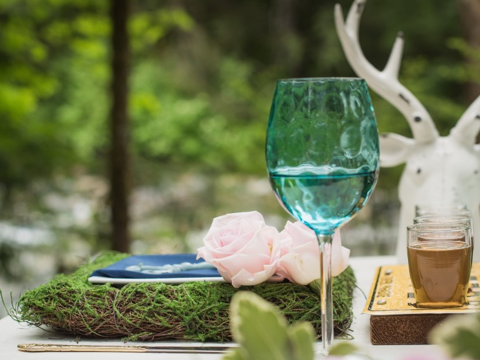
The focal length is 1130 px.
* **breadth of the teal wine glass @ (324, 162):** 82 millimeters.
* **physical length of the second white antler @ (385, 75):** 194 millimeters.
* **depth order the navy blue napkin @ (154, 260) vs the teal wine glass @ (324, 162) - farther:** The navy blue napkin.
